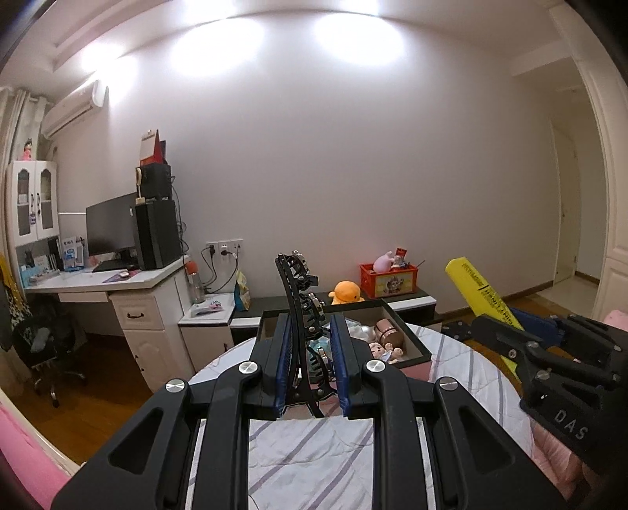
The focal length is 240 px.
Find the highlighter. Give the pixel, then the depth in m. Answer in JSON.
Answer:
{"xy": [483, 294], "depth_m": 0.123}

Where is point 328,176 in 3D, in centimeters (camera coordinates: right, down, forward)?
(12.4, -50.1, 142.5)

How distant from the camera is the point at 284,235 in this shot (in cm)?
147.6

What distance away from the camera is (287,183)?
141.2 cm

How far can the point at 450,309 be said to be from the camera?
1.722 meters

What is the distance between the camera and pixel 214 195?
1.382 metres

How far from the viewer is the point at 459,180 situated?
1507 mm

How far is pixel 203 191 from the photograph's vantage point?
1.369 meters

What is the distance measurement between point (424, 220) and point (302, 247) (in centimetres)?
86.7

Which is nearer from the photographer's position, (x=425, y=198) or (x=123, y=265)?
(x=123, y=265)

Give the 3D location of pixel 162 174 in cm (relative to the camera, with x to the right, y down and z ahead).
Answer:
(-82.5, -47.5, 113.8)

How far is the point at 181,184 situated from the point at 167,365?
3.571 ft

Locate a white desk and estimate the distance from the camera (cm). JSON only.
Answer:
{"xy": [118, 290], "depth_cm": 91.5}

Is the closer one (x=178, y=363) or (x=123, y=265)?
(x=178, y=363)

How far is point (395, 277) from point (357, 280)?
0.288 m

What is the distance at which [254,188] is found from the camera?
139.7 centimetres

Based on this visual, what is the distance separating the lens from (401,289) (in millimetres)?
1389

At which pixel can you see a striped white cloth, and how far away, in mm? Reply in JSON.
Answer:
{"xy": [314, 455], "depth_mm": 221}

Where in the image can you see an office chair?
(43,345)

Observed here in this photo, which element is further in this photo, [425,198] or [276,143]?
[425,198]

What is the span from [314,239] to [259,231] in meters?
0.345
